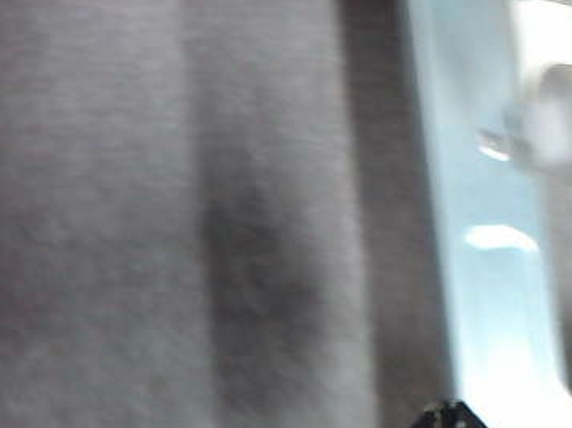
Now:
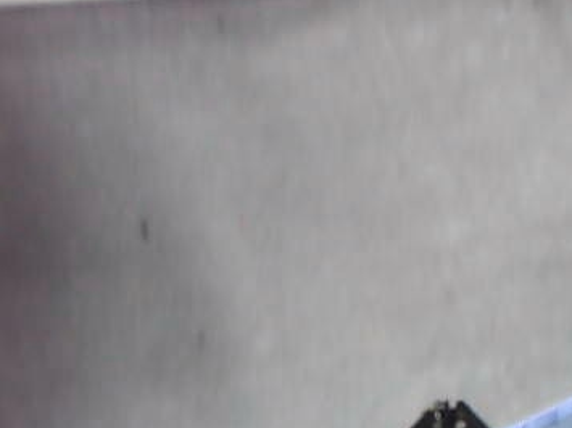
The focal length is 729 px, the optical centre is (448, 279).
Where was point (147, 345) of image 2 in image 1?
out of view
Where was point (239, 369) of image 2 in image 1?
out of view
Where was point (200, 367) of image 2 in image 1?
out of view
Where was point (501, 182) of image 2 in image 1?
out of view
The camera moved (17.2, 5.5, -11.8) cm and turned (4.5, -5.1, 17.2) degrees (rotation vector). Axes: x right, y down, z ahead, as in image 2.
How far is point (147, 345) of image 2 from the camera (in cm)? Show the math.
In image 1: out of view, so can't triangulate
Depth by eye ~ 32.0 cm
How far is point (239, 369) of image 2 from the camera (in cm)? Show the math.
In image 1: out of view, so can't triangulate
Depth by eye ~ 33.5 cm
